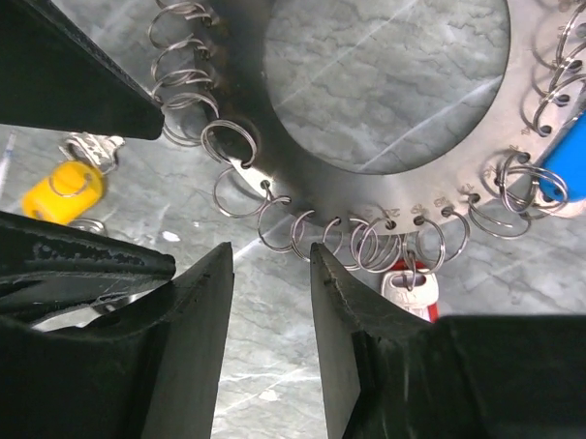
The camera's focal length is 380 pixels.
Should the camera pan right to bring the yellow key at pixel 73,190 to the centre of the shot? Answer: no
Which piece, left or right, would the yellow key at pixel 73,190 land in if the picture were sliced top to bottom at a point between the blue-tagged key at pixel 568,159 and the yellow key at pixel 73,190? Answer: left
